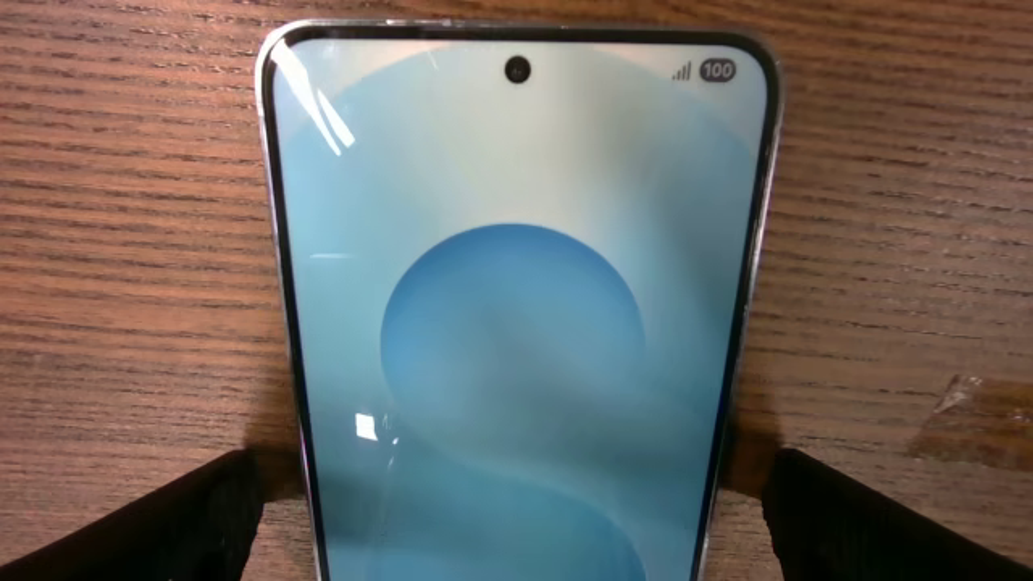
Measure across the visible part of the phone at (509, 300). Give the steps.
Physical size ≈ 7.4 cm
Opposite edges: (284, 300), (748, 300)
Size in pixels = 748 − 284 = 464 px
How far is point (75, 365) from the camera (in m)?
0.09
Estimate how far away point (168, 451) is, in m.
0.10
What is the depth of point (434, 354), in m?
0.09
